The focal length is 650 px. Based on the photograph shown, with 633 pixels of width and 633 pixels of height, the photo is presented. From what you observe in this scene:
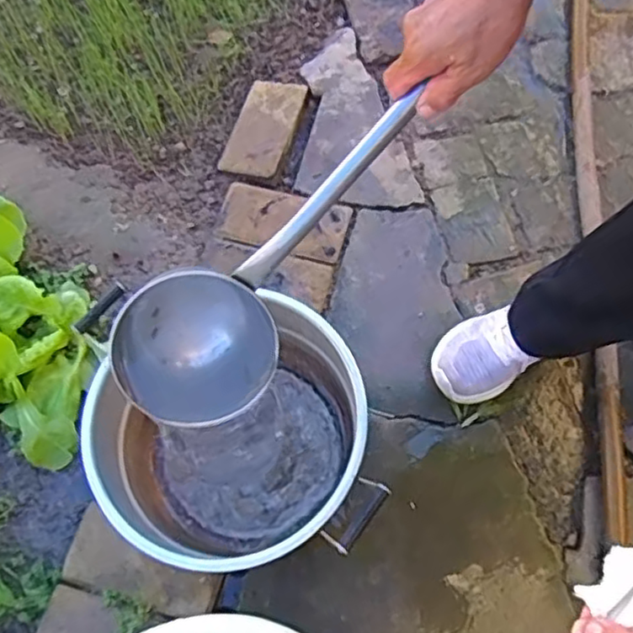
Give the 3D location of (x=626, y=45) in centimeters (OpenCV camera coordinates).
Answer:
(52.5, -45.8, 110.5)

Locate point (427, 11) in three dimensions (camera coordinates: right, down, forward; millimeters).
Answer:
(77, -213, 456)

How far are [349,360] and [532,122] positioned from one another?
59.3cm

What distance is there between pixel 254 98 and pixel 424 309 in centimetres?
44.6

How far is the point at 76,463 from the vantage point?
0.86 metres

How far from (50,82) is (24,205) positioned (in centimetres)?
26.2

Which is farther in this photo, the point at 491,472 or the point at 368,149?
the point at 491,472

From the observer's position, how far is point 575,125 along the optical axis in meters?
1.03

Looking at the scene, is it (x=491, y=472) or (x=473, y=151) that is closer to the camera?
(x=491, y=472)

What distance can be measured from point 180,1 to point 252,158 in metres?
0.36

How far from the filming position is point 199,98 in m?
1.08

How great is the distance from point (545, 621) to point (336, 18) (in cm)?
97.8

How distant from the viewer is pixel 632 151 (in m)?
1.04

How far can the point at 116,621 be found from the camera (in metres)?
0.75

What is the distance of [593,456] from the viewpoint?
0.85 m

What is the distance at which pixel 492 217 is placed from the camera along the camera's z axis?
3.217 ft

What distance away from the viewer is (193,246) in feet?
3.12

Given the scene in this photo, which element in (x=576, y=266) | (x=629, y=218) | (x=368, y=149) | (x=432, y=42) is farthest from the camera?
(x=576, y=266)

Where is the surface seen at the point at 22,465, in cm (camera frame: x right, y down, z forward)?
(-38.3, 19.4, 85.0)

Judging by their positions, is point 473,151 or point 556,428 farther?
point 473,151

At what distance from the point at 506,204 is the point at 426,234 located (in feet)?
0.45

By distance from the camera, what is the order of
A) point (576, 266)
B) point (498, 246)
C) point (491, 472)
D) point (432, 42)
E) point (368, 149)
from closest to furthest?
point (432, 42), point (368, 149), point (576, 266), point (491, 472), point (498, 246)

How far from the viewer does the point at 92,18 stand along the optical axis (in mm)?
1108
